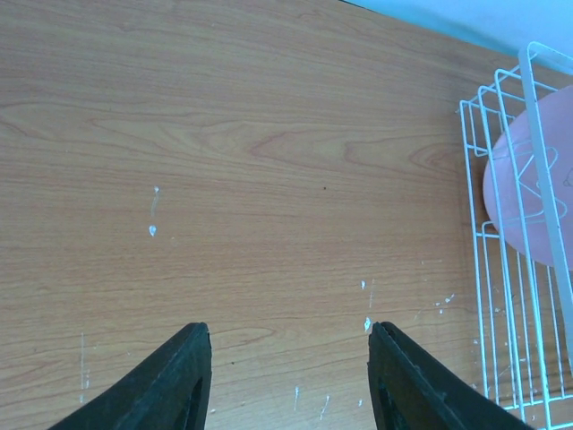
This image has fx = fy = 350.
Along the viewing direction, how far away is the spot at (x=392, y=78)?
A) 29 inches
B) 10 inches
C) 17 inches
D) 6 inches
C
What's the z-distance of the spot at (x=24, y=380) from the camera?
A) 18 inches
B) 9 inches
B
What's the camera depth reading for the spot at (x=158, y=176)?
A) 12 inches
B) 8 inches
A
how far apart the spot at (x=106, y=282) and the spot at (x=158, y=176)
A) 2 inches
B) 4 inches
B
How far is the spot at (x=280, y=330) from me, looking through this camera?
A) 22 inches
B) 12 inches
B
So how far away from us is the spot at (x=152, y=176) in this picture?
A) 11 inches
B) 5 inches
C) 2 inches
A
the depth at the spot at (x=243, y=355)?
A) 18 inches
B) 7 inches
C) 11 inches
D) 27 inches
C
